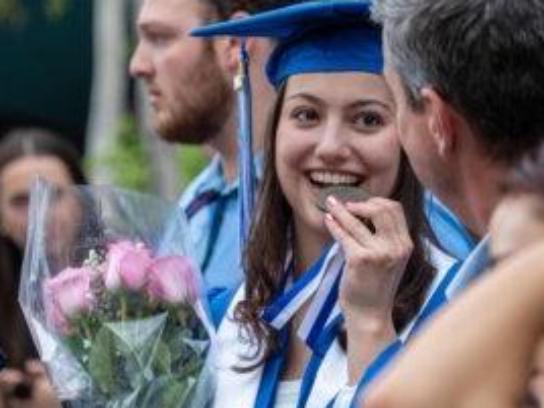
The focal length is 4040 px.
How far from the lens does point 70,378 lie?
23.6ft

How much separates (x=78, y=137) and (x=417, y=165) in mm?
35579

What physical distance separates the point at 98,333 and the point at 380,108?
2.34 ft

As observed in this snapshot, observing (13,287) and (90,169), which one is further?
(90,169)

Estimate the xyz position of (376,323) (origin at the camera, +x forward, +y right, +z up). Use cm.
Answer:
(660, 17, -20)

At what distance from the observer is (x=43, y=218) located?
7.38m

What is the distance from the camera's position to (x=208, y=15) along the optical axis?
967cm

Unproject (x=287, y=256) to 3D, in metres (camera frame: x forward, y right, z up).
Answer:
(7.59, 0.03, -0.10)

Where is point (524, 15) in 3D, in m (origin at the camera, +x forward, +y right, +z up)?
(5.82, 0.36, 0.27)

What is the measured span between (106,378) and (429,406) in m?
3.06

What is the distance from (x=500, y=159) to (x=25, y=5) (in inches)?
1150

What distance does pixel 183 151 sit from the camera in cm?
1938

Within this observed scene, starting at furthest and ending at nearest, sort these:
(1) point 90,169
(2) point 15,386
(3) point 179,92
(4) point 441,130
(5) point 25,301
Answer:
(1) point 90,169, (2) point 15,386, (3) point 179,92, (5) point 25,301, (4) point 441,130

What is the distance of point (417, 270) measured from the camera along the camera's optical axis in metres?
6.99

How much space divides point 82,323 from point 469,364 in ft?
10.1

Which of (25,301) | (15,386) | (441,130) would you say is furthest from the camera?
(15,386)

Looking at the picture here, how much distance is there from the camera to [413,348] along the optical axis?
14.0 ft

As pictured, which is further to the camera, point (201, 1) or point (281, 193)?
point (201, 1)

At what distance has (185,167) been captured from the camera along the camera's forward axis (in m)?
19.4

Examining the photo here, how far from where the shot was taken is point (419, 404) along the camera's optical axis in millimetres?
4120

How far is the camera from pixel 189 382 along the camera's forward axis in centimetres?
726

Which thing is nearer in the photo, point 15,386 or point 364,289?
point 364,289

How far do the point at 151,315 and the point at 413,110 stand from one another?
1363 millimetres
